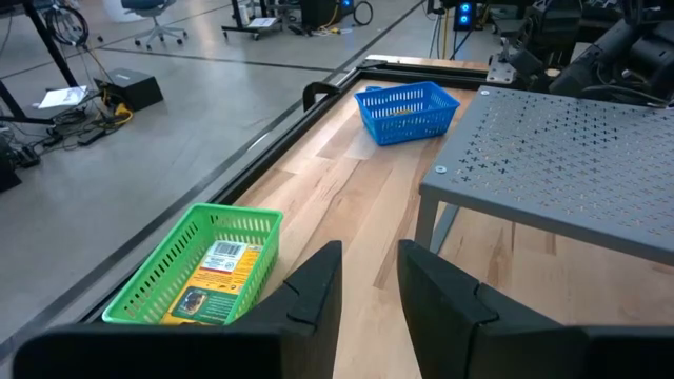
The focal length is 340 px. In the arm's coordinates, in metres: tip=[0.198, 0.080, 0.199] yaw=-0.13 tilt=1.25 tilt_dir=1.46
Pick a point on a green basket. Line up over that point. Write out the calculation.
Green basket: at (200, 268)
Where the gripper would land: below the image
Offset right in the image ~ -0.176 m
Offset up in the image ~ 0.161 m
Image right, in the arm's axes = (cos(yaw), sin(yaw)) = (cos(-0.13), sin(-0.13)) = (0.992, -0.130)
Image up, in the arm's axes = (-sin(yaw), cos(yaw)) = (0.130, 0.992)
Move = offset right * image right + offset up * image up = -0.176 * (0.992, -0.130) + 0.161 * (0.130, 0.992) = (-0.154, 0.183) m
New position = tip + move = (0.198, 0.080) + (-0.154, 0.183) = (0.044, 0.263) m
Distance to move = sqrt((-0.154)**2 + 0.183**2) = 0.239 m
Lined up before the move (within 0.02 m)? 0.239 >= 0.02, so no
